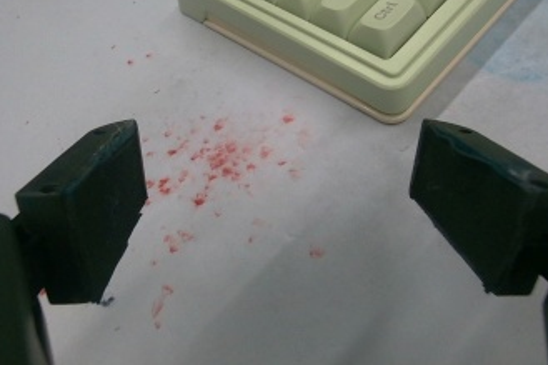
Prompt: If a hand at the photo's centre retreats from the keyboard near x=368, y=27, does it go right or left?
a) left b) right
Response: a

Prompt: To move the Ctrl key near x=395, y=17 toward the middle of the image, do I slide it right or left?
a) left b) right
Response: a

